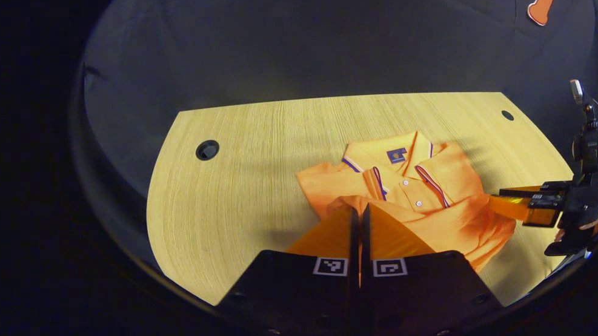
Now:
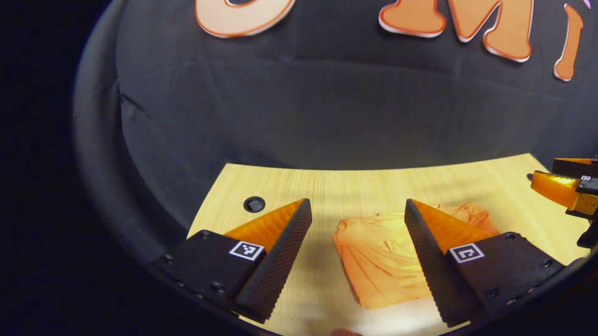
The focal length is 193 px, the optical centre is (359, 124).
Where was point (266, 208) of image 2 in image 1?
[220, 151]
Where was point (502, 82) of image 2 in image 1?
[474, 9]
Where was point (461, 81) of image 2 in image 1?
[430, 0]
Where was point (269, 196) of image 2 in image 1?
[224, 137]
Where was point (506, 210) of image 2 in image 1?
[484, 146]
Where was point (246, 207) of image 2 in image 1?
[199, 155]
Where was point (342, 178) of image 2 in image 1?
[304, 109]
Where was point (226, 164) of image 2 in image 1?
[179, 113]
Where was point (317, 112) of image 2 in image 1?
[272, 31]
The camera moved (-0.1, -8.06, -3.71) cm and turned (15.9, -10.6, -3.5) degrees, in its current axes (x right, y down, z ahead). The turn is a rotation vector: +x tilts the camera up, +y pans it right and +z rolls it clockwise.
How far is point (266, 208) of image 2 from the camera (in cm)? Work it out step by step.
Match in image 1: (220, 151)
Lens distortion: too large to triangulate
Estimated depth ≈ 35.7 cm
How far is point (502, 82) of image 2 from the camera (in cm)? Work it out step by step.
Match in image 1: (474, 9)
Lens distortion: too large to triangulate
Estimated depth ≈ 36.8 cm
